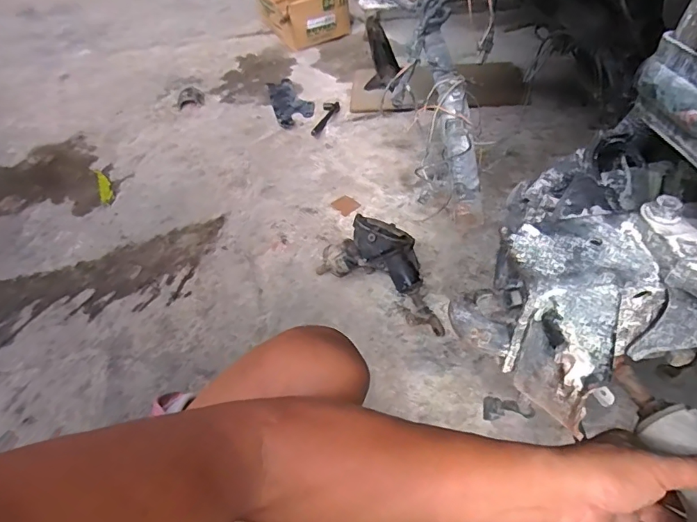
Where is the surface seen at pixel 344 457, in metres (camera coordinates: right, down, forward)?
(-0.002, 0.129, 0.306)

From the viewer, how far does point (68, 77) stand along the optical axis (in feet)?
5.317

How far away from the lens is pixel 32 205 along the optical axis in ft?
3.835

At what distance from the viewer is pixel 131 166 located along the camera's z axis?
4.150 ft

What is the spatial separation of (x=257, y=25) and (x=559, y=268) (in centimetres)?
184.1

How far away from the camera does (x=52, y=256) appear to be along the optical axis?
105.1 centimetres

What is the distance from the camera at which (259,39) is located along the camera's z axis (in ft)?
5.702

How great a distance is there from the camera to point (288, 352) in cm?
40.0

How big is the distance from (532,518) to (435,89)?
66.0 centimetres

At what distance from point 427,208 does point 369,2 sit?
0.435 meters

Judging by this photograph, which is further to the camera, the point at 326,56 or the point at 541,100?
the point at 326,56

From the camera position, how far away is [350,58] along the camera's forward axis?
160.2 centimetres

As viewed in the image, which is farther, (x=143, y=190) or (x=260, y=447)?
(x=143, y=190)

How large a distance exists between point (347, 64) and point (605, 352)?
58.93 inches

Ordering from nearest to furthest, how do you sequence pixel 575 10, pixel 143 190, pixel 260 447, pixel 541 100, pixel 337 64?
pixel 260 447 → pixel 575 10 → pixel 143 190 → pixel 541 100 → pixel 337 64

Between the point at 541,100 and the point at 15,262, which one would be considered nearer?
the point at 15,262

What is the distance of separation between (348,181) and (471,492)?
34.53 inches

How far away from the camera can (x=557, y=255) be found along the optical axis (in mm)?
321

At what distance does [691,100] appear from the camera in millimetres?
217

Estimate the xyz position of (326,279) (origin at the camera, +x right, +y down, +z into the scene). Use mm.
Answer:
(-44, 37, 917)

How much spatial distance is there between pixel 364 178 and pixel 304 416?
866mm

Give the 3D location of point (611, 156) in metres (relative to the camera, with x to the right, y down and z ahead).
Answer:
(0.260, -0.104, 0.460)

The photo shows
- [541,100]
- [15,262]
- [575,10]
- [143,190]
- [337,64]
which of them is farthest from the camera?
[337,64]
